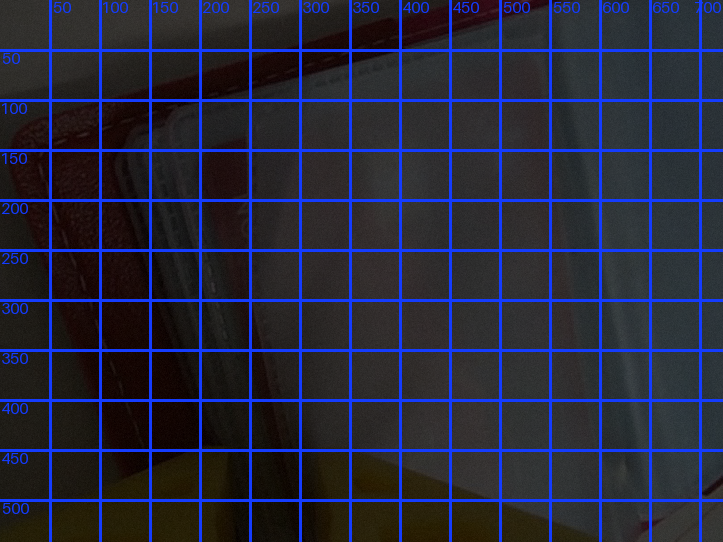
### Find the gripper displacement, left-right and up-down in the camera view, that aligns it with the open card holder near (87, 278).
left: 24 mm; up: 27 mm

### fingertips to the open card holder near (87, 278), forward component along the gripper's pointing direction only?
8 mm

